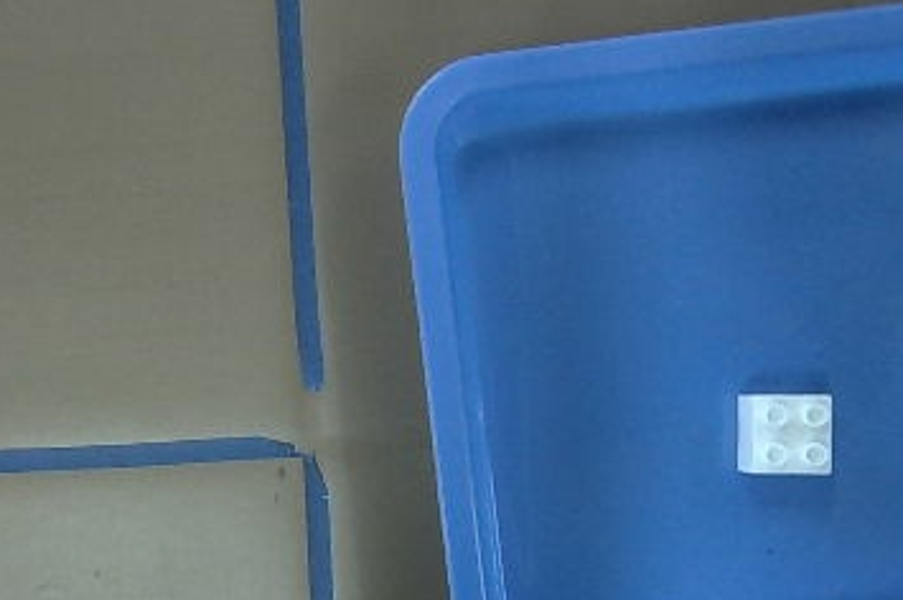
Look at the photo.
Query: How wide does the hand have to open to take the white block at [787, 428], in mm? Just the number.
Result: 36
